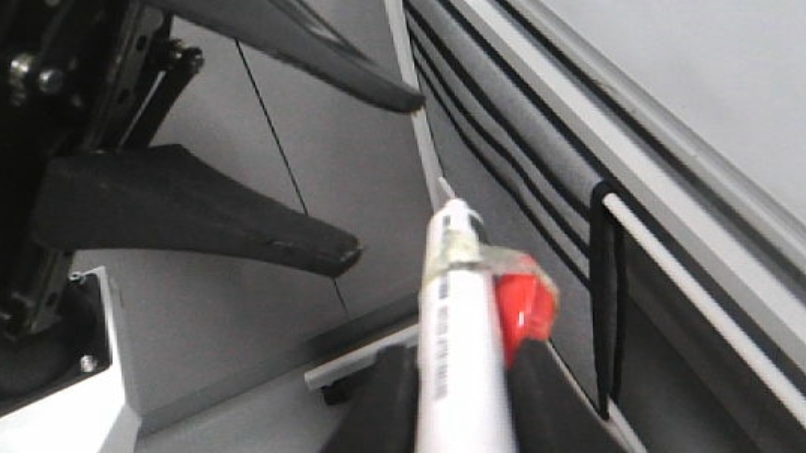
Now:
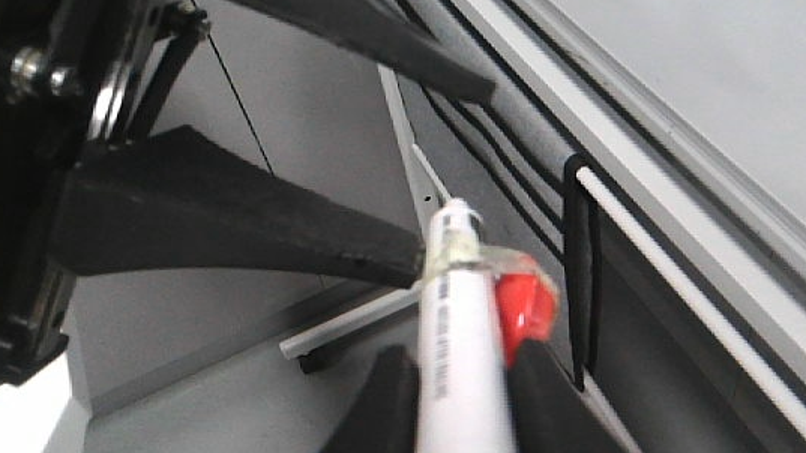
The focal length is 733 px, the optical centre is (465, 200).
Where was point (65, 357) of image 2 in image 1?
[116, 366]
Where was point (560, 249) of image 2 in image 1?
[586, 275]
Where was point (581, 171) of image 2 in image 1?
[608, 197]
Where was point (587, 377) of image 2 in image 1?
[612, 405]
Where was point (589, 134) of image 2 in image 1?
[614, 158]
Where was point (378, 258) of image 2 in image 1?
moved
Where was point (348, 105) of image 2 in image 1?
[378, 139]
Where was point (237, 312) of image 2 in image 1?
[264, 341]
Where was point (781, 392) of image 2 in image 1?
[805, 409]
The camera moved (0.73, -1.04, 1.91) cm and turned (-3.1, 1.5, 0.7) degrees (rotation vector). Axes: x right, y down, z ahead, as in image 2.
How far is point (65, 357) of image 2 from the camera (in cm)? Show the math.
Same point in image 1: (116, 366)
Lens distortion: small
Without the rotation = (116, 366) rotated by (3.1, -1.5, -0.7) degrees = (98, 331)
Shift in x = 98 - 65 = 33 px
Pixels from centre = 98 - 465 = -367 px
Depth = (focal length * move right - pixels from centre * move ahead) / shift = (733 * 0.73 - (-367) * 1.91) / 33 = (535.09 - (-700.97)) / 33 = 1236.06 / 33 = 37.5 cm
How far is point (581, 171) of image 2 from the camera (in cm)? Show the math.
Same point in image 1: (608, 197)
Lens distortion: small
Without the rotation = (608, 197) rotated by (3.1, -1.5, -0.7) degrees = (588, 156)
Shift in y = 156 - 171 = -15 px
Pixels from centre = 156 - 200 = -44 px
Depth = (focal length * move down - pixels from centre * move ahead) / shift = (733 * (-1.04) - (-44) * 1.91) / (-15) = (-762.32 - (-84.04)) / (-15) = -678.28 / (-15) = 45.2 cm
